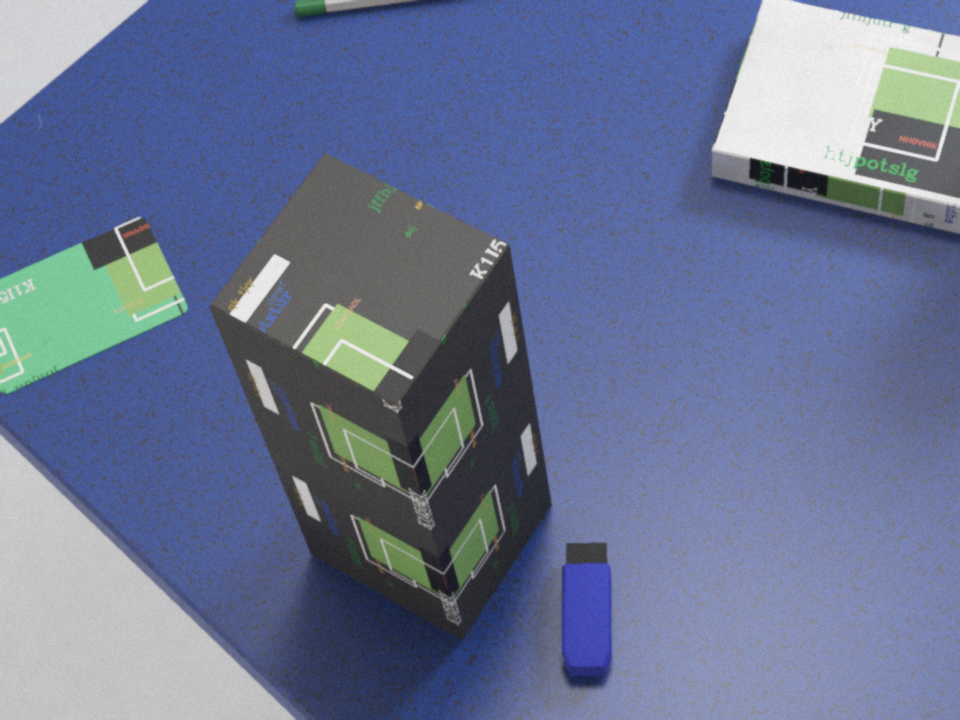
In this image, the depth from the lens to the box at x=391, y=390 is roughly 27.9 inches.
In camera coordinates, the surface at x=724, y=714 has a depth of 34.0 inches.
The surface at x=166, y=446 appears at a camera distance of 37.0 inches.
